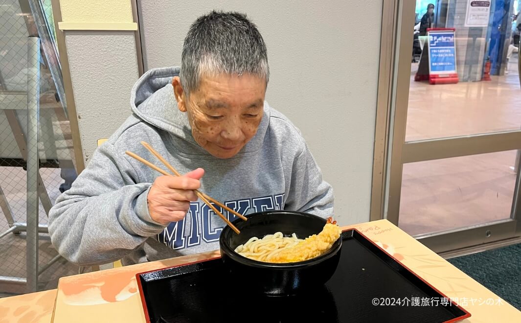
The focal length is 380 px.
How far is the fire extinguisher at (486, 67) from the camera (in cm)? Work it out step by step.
Opposite edges: (489, 57), (484, 80)
Real size: about 16.2 cm
Apparent size = sqrt((489 - 484)^2 + (80 - 57)^2) = 24 px
Distance from the camera = focal length * real size / apparent size = 380 * 16.2 / 24 = 256.5 cm
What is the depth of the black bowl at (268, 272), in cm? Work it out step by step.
Opposite edges: (220, 251), (341, 251)
Real size: about 23.6 cm
Apparent size = 341 - 220 = 121 px
Distance from the camera = focal length * real size / apparent size = 380 * 23.6 / 121 = 74.1 cm
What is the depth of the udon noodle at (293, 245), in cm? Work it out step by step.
Opposite edges: (238, 254), (341, 228)
Real size: about 23.9 cm
Apparent size = sqrt((341 - 238)^2 + (254 - 228)^2) = 106 px
Distance from the camera = focal length * real size / apparent size = 380 * 23.9 / 106 = 85.7 cm
